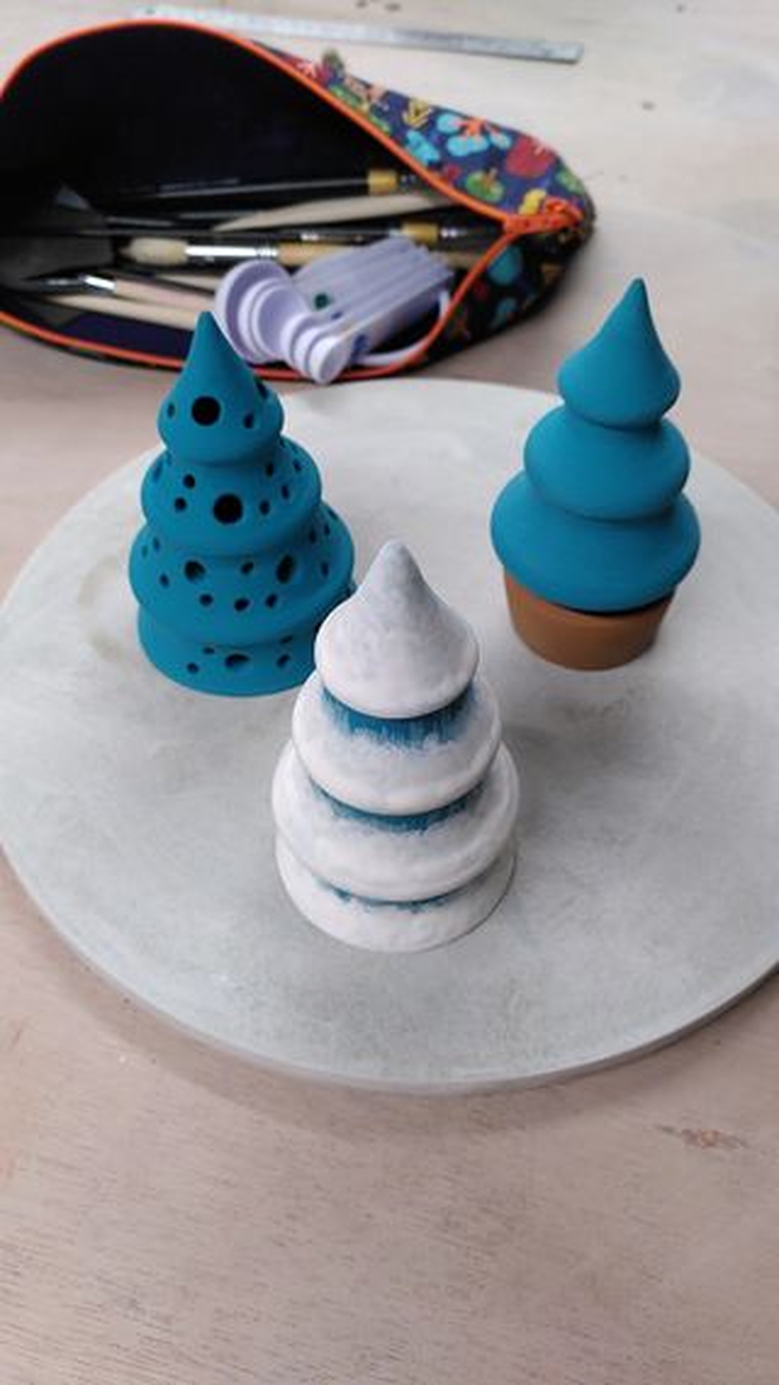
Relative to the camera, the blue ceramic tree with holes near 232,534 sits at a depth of 0.574m.
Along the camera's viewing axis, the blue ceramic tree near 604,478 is 0.565m out.
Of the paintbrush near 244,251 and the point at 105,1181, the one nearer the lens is the point at 105,1181.
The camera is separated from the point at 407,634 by 0.492m.
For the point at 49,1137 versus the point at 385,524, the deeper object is the point at 385,524.
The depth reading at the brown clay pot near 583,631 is 0.593m.
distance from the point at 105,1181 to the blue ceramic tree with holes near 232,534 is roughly 0.189m
